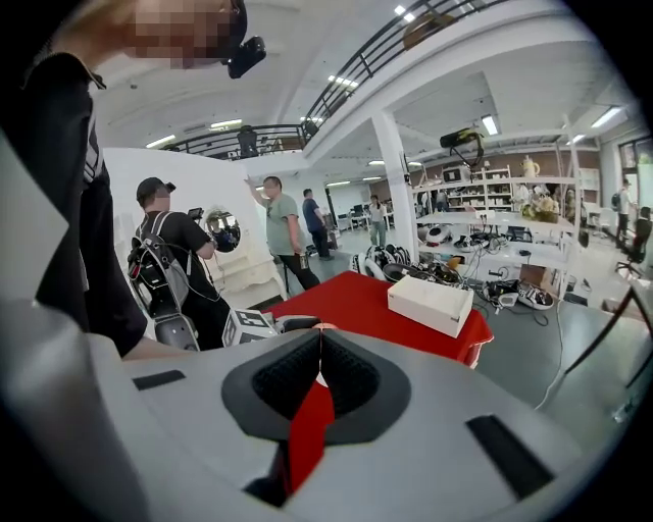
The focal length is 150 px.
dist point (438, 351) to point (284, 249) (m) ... 1.6
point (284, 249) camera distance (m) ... 1.7
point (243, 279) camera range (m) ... 1.8
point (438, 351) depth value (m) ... 0.3
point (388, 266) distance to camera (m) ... 2.1
